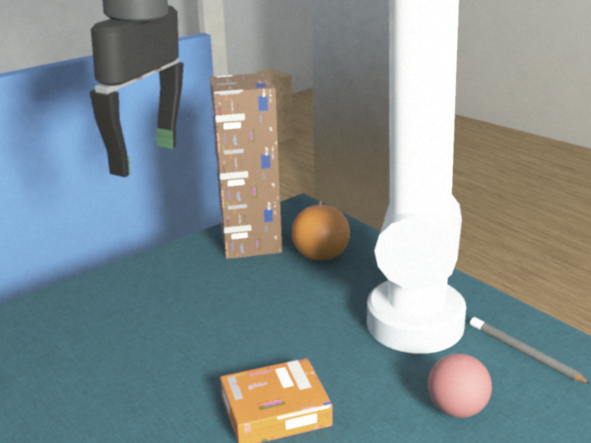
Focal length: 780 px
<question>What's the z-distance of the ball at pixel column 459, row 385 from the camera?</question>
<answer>Approximately 0.682 metres.</answer>
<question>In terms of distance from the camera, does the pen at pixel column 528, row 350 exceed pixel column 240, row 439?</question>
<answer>yes</answer>
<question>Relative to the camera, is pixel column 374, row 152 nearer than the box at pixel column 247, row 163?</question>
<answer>no</answer>
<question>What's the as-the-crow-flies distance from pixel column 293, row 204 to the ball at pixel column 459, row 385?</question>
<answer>~0.490 metres</answer>
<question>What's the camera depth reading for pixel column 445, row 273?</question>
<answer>Maybe 0.755 metres.</answer>
